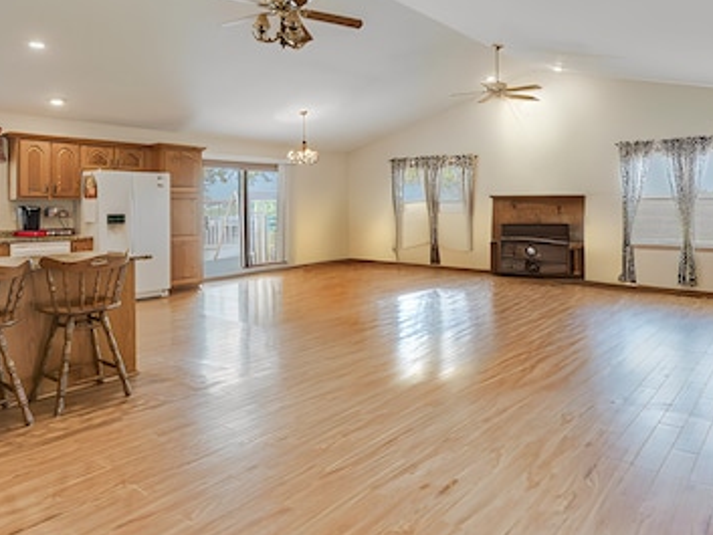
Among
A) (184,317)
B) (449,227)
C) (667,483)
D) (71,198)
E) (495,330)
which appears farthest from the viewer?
(449,227)

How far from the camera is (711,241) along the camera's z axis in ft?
21.9

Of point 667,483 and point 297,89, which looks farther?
point 297,89

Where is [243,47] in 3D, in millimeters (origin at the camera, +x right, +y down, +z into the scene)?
(-1197, -2420, 5681)

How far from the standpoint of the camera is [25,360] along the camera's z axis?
359 cm

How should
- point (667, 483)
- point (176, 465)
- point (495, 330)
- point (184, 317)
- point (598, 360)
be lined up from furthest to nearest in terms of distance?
point (184, 317) > point (495, 330) > point (598, 360) > point (176, 465) > point (667, 483)

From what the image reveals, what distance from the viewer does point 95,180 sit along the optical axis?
22.9 ft

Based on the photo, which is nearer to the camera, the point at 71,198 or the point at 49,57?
the point at 49,57

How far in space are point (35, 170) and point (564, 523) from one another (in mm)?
7178

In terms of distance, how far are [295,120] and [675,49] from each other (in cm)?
570

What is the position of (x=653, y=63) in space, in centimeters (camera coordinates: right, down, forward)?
(330, -226, 525)

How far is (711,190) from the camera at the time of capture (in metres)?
6.59

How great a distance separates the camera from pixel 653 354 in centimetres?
416

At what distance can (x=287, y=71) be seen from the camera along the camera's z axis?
256 inches

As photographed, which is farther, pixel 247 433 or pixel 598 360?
pixel 598 360

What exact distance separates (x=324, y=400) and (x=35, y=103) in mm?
5561

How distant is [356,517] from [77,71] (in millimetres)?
5604

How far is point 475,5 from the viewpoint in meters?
4.20

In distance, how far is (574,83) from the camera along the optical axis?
25.4 feet

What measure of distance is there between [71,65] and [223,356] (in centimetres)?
356

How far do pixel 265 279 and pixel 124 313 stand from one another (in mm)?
4968

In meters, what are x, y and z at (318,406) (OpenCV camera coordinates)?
(-0.21, 0.84, 3.33)

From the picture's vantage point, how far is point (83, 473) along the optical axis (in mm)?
2653
